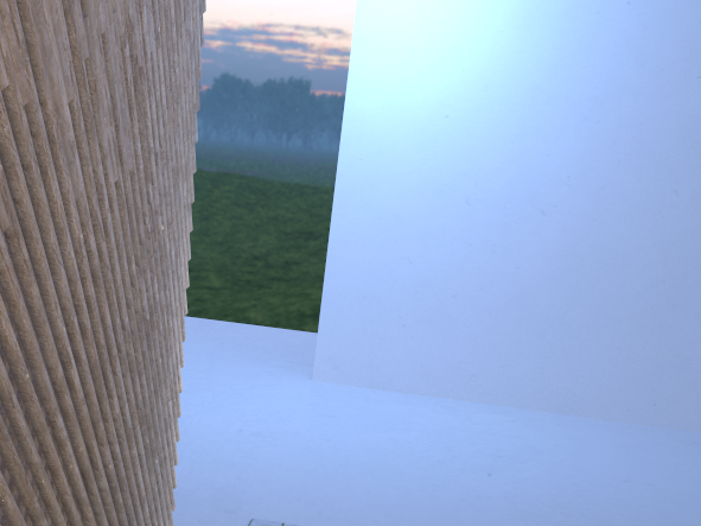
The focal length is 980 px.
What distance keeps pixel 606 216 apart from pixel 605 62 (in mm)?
1078

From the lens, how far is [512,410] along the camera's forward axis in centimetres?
864

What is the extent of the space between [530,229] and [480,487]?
2907mm

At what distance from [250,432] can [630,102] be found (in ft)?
12.8

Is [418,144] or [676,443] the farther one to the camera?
[418,144]

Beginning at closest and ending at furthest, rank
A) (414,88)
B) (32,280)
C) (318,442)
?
1. (32,280)
2. (318,442)
3. (414,88)

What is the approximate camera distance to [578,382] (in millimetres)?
8682

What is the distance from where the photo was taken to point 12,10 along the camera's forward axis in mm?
1812

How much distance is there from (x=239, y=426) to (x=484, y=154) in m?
3.06

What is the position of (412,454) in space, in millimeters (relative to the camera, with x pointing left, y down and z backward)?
(-448, 1277, -6856)

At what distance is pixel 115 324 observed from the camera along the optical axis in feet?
9.32

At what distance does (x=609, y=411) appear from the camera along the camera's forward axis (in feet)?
28.5

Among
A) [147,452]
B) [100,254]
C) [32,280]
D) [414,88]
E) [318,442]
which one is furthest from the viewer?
[414,88]

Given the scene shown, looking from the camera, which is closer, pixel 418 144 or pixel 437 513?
pixel 437 513

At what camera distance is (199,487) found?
5585mm

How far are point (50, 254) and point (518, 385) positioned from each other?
6996 mm

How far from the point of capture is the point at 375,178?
28.6 ft

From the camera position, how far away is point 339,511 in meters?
5.47

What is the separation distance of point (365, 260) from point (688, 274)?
101 inches

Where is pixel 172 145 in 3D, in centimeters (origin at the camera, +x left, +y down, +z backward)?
(62, -38, -368)

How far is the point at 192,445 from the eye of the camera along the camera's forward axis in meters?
6.42

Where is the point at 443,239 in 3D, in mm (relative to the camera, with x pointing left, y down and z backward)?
(-751, -147, -8700)

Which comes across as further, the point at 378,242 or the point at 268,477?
the point at 378,242
